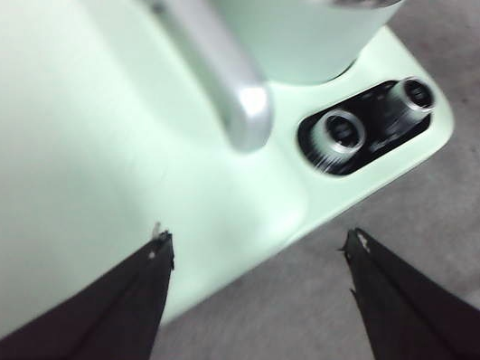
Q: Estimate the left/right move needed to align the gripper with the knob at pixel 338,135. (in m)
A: Right: 0.051 metres.
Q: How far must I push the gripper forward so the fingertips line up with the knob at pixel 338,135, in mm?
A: ~155 millimetres.
